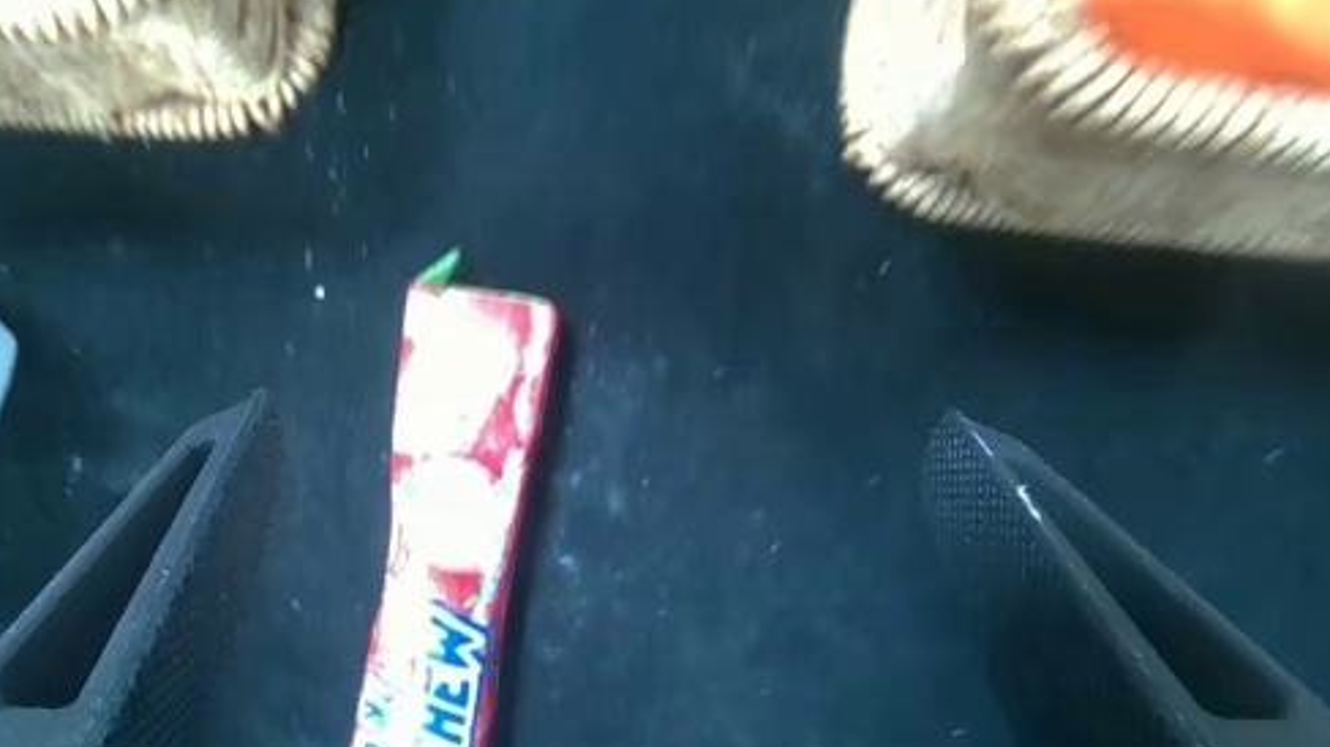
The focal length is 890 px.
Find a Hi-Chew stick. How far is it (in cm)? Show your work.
Location: (448, 584)
Endpoints: (384, 585), (508, 603)
Apparent size = √((508 − 384)² + (603 − 585)²) = 125 px
Actual size ≈ 2.5 cm
Depth = focal length × actual size / apparent size = 890 × 2.5 / 125 = 17.8 cm
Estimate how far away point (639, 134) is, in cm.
18.1
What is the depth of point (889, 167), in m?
0.17
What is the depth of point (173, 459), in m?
0.11
